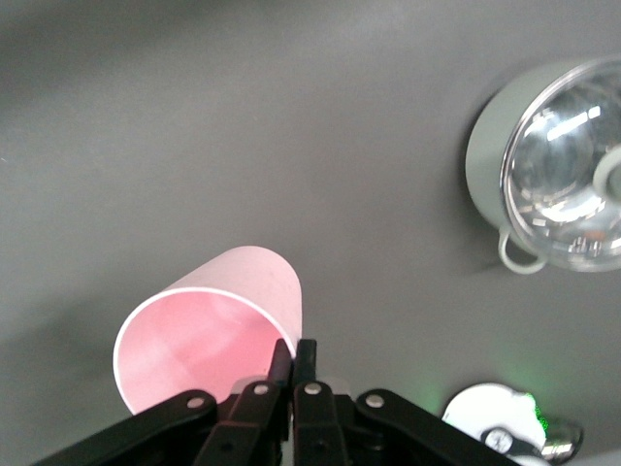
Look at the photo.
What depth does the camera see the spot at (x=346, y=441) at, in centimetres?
Approx. 10.7 centimetres
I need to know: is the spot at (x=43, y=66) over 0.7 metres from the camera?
No
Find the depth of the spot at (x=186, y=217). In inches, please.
Approx. 23.6 inches
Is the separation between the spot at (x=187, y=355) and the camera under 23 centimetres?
Yes
